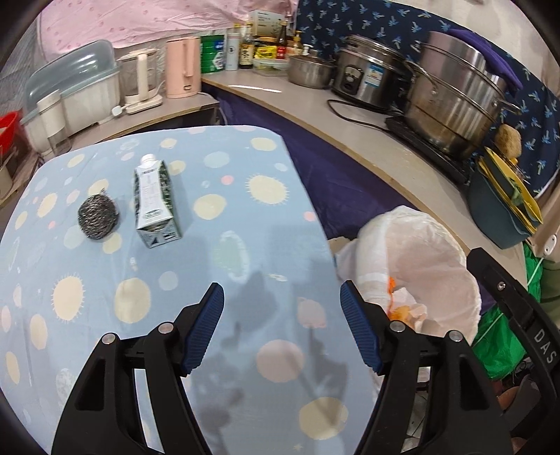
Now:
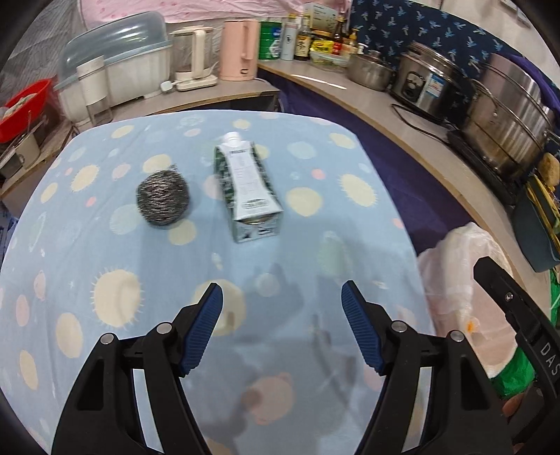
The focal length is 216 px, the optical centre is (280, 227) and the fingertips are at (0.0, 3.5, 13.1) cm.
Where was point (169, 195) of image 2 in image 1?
[96, 214]
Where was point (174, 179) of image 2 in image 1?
[101, 201]
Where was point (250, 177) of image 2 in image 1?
[153, 192]
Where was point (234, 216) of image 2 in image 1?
[137, 225]
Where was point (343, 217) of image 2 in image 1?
[244, 216]
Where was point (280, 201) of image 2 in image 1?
[176, 209]
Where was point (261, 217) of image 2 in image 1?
[158, 224]
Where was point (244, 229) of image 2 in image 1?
[149, 236]
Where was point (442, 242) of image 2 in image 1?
[361, 229]
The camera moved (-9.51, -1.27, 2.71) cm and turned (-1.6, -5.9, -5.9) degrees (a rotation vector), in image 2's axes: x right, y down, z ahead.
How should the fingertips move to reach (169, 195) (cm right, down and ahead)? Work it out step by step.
Match in image 1: (96, 214)
Lens distortion: too large to triangulate
Depth ≈ 19.5 cm
Right of the camera ≈ -11.2 cm
Down from the camera ≈ -3.2 cm
Offset = (right, down, depth) - fingertips = (-11.2, -3.2, 19.5) - (0.0, 3.5, 13.1) = (-11.2, -6.7, 6.4) cm
Between the fingers? no
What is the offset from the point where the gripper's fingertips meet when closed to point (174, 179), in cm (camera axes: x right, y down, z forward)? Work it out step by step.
Match in image 1: (101, 201)
Lens distortion: too large to triangulate
Depth ≈ 20.3 cm
Right of the camera ≈ -11.2 cm
Down from the camera ≈ -5.1 cm
Offset = (right, down, depth) - fingertips = (-11.2, -5.1, 20.3) - (0.0, 3.5, 13.1) = (-11.2, -8.6, 7.2) cm
Between the fingers? no
